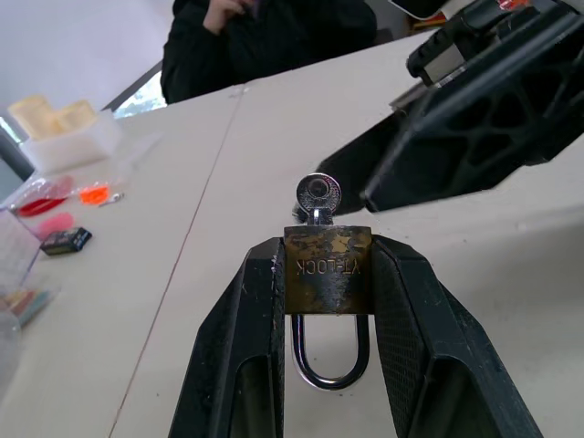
What's the z-distance of the surface at [475, 143] from the camera? Answer: 81 mm
Check whether the distance from the camera to the key @ [318, 197] exceeds 150 mm. Yes or no? Answer: No
Work out how far the brass padlock @ [327, 269] is from the camera's viewpoint. Answer: 93 mm
Tell me how far into the scene the surface at [203, 201] sits, measured from the camera. Answer: 393 mm
What's the z-distance of the surface at [544, 23] from the camera? Answer: 77 mm
What's the depth of the surface at [154, 364] in this frame? Answer: 246 mm
